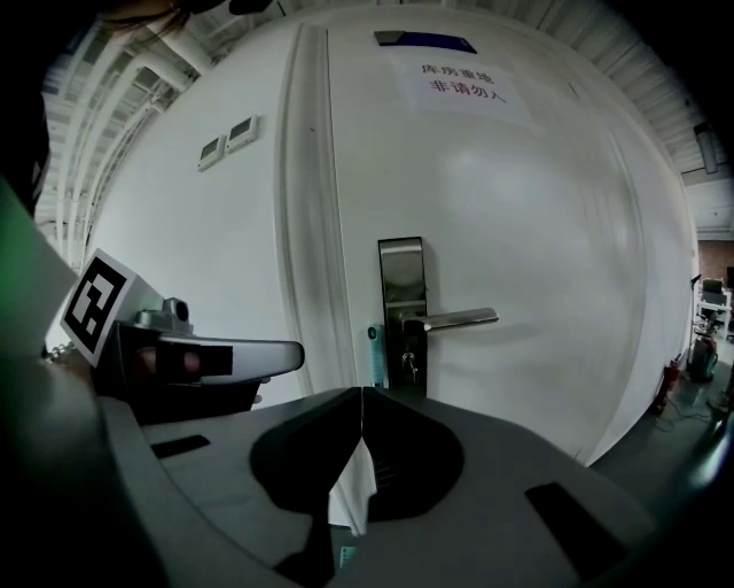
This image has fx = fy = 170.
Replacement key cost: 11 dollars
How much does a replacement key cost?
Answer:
A replacement key costs 11 dollars.
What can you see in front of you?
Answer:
I see a closed white door with a metal lever handle and a paper notice in Chinese, with my dark gripper jaws in the foreground and a room opening up on the right.
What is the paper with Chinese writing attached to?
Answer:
The white door.
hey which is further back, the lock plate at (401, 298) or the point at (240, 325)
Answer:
The point at (240, 325).
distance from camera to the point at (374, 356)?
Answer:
Approximately 297 mm.
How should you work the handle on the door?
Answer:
Grip or press the lever near its free end and turn it gently before moving the door.
